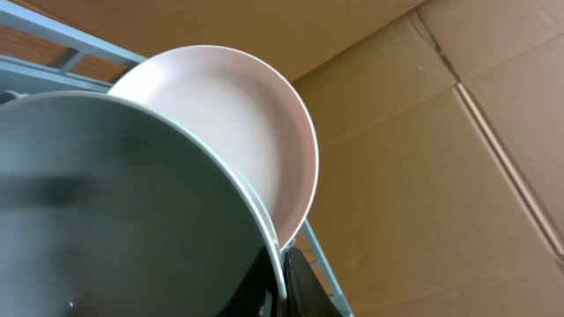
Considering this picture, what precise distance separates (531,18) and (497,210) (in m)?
0.39

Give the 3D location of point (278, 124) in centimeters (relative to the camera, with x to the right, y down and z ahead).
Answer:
(-0.1, -2.8, 24.1)

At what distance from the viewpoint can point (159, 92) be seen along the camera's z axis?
0.23m

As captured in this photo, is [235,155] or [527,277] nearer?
[235,155]

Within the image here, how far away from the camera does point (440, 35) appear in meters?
0.62

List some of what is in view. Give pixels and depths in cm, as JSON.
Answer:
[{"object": "pink plate", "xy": [238, 114], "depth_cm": 24.8}]

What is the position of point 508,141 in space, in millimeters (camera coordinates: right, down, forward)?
(450, -32, 557)

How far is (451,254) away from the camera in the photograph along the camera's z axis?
0.57 meters

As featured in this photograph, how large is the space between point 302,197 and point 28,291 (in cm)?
16.3

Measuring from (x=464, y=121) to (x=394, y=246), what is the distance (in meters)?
0.30

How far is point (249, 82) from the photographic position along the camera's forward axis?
0.24 meters

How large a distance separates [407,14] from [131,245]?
0.74 m

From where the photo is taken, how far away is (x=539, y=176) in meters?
0.53

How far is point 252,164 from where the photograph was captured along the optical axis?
245mm

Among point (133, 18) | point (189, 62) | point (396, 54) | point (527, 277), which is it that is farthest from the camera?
point (396, 54)

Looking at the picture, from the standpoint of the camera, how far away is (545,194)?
52.5 centimetres

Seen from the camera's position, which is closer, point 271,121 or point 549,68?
point 271,121

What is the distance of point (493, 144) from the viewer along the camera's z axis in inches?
22.26
